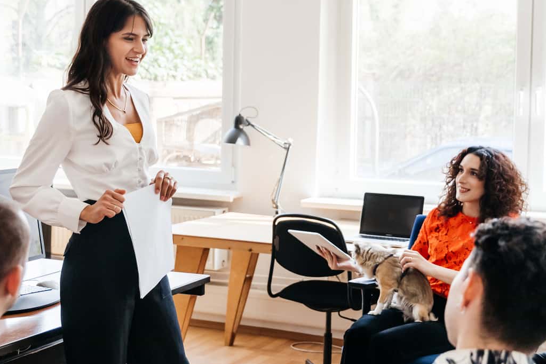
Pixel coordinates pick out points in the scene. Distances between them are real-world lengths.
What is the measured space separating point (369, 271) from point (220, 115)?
2.34 meters

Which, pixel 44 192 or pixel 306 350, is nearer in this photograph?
pixel 44 192

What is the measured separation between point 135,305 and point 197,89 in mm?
3271

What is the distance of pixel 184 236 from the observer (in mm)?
4520

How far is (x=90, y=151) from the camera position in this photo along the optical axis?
93.4 inches

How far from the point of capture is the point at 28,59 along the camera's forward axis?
601 centimetres

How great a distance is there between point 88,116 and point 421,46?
3019mm

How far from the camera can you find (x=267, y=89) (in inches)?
202

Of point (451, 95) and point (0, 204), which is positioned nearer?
point (0, 204)

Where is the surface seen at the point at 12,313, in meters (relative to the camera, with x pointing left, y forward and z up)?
(0.74, 2.53, -0.37)

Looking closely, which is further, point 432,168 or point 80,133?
point 432,168

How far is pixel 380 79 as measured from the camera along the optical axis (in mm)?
5111

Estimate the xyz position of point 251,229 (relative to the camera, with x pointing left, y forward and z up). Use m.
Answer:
(0.11, 4.65, -0.25)

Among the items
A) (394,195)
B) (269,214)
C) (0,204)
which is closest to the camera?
(0,204)

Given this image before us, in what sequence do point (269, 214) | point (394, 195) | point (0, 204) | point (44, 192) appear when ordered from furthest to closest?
point (269, 214), point (394, 195), point (44, 192), point (0, 204)

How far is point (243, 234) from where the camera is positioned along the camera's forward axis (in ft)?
14.9

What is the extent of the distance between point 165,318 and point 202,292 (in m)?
0.50

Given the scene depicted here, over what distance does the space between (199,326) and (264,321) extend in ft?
1.34

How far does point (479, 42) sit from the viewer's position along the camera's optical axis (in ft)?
16.0

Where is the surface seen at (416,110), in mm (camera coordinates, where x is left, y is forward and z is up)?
(-805, 5036, 405)

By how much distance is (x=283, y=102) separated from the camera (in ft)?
16.7

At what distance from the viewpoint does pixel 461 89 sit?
4.92 meters

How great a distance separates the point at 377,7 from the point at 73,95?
306cm
